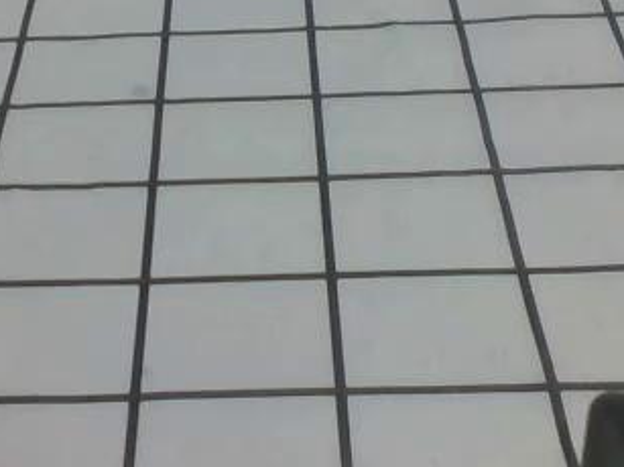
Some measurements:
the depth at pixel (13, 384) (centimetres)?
about 29.4cm
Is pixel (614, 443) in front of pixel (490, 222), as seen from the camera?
yep
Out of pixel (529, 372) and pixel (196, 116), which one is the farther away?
pixel (196, 116)
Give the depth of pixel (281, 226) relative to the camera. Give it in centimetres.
about 33.6cm
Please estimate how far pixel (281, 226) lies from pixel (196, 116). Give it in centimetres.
about 5.9cm
